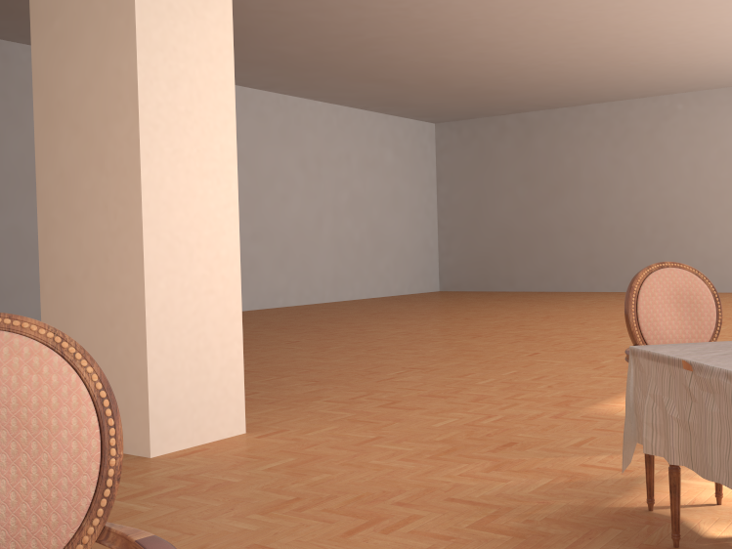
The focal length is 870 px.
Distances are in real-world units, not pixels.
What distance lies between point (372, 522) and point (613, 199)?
15.8 metres

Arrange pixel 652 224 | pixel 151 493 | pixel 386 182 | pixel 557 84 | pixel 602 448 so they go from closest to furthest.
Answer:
1. pixel 151 493
2. pixel 602 448
3. pixel 557 84
4. pixel 652 224
5. pixel 386 182

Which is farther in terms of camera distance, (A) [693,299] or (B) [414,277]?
(B) [414,277]

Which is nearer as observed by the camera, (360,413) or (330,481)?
(330,481)

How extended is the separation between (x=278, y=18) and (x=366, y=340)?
4.36 metres

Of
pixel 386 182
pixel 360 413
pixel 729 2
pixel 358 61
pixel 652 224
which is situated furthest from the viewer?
pixel 386 182

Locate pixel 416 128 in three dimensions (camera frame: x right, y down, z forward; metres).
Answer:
(1.18, -3.38, 19.96)

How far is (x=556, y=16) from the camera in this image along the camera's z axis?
11146 millimetres

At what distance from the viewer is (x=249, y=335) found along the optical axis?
35.5 feet

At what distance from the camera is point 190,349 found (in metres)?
4.61

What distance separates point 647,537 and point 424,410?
8.37 feet

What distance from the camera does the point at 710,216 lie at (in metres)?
16.7

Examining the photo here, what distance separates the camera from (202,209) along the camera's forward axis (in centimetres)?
468

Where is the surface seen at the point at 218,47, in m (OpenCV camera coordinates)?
(-0.80, -1.24, 4.78)

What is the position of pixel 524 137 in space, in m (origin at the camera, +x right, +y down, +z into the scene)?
(3.53, -3.07, 19.16)

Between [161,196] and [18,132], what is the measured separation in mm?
8734

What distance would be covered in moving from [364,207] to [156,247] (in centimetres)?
1402

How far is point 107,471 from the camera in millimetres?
1261

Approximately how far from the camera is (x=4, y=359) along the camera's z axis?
48.9 inches

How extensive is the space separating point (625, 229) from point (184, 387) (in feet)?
48.4

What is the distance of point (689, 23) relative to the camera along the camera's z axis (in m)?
11.6

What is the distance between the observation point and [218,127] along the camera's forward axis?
15.7 ft

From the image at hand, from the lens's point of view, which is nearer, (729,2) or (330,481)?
(330,481)
